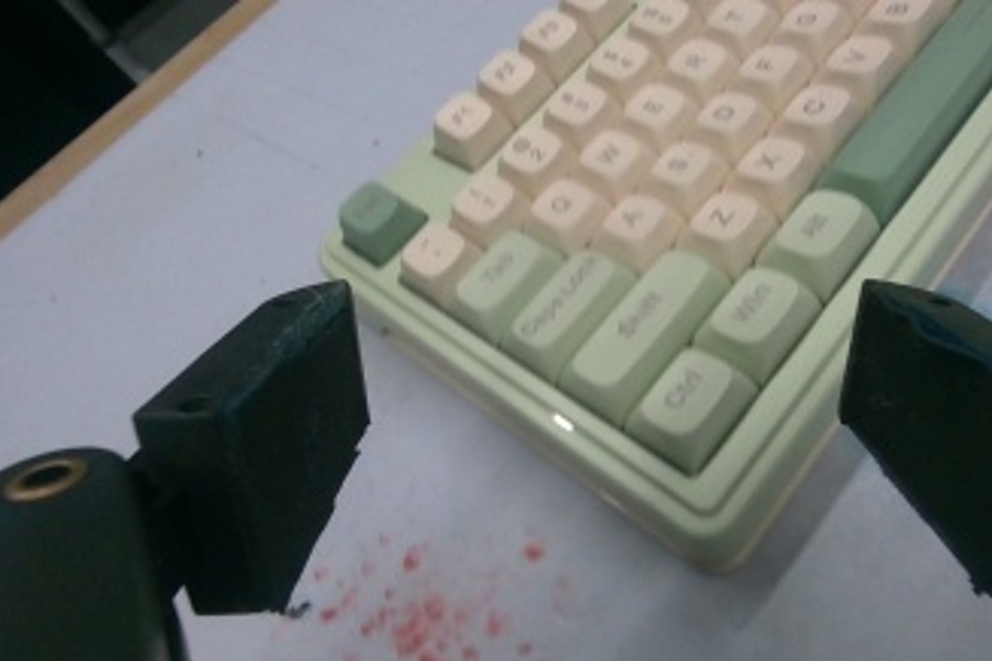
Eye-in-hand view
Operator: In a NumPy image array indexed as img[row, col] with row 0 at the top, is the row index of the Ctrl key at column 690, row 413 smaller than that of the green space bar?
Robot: no
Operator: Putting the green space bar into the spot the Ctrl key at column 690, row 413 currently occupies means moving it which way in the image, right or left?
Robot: left
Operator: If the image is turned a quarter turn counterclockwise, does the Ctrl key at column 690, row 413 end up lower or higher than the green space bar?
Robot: lower
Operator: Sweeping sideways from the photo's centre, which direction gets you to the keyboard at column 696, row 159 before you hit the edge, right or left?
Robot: right
